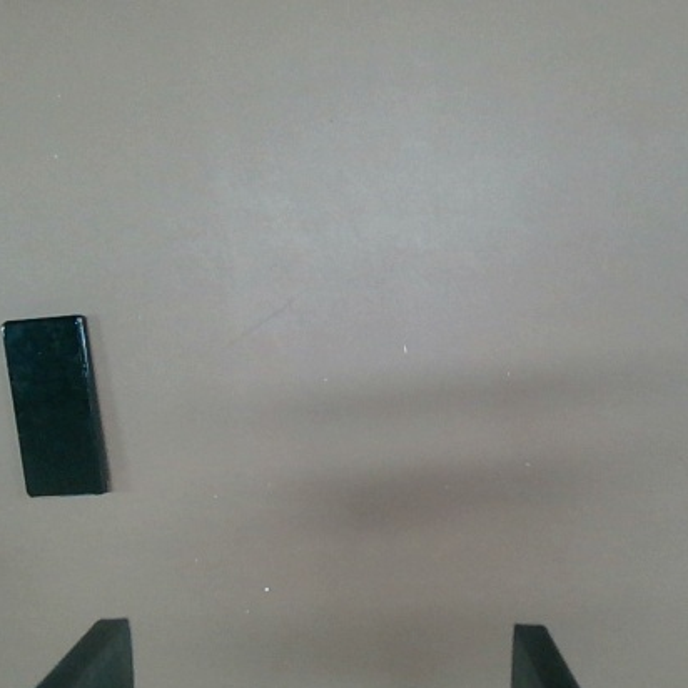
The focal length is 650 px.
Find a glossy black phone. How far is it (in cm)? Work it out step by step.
Pixel: (45, 349)
Opposite edges: (42, 319), (69, 494)
Span in pixels = √((69 - 42)² + (494 - 319)²) = 177 px
Real span ≈ 15.6 cm
Distance = focal length · real span / span in pixels = 650 · 15.6 / 177 = 57.3 cm
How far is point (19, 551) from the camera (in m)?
0.594
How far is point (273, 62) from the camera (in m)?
0.514
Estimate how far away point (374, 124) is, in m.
0.518
